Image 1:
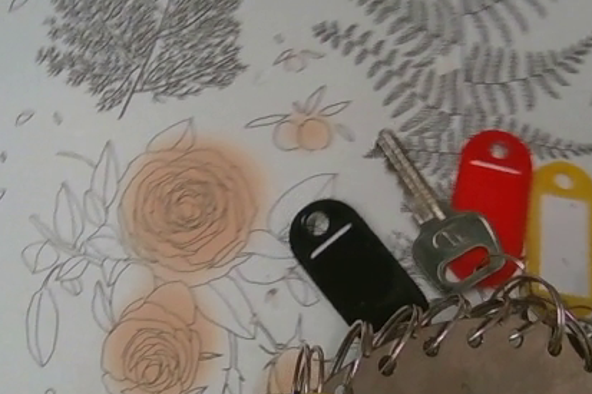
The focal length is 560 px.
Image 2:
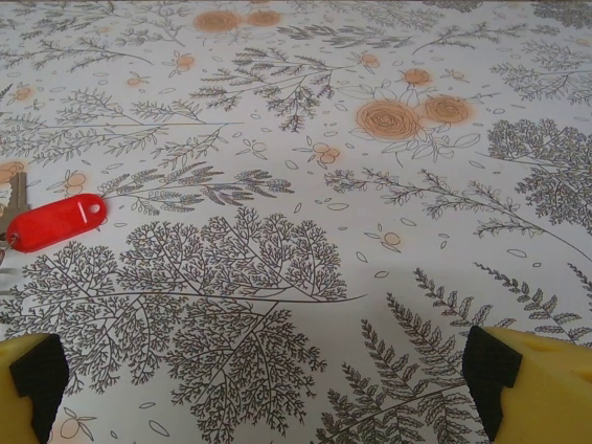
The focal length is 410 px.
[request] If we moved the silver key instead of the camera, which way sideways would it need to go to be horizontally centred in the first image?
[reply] left
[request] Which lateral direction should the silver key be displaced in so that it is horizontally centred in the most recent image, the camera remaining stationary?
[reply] right
